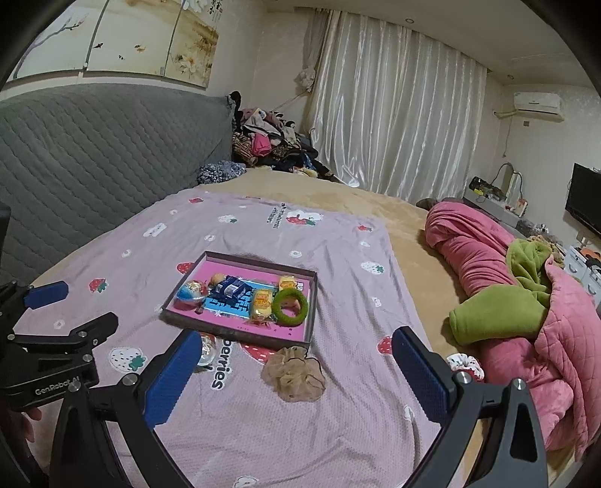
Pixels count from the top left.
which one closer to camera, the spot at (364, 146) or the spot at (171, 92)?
The spot at (171, 92).

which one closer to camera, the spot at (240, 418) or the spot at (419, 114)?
The spot at (240, 418).

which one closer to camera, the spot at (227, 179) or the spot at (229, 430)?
The spot at (229, 430).

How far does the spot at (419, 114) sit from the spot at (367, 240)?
235.5cm.

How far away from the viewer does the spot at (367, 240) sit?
84.0cm.

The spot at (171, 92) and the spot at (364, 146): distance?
206.5cm.

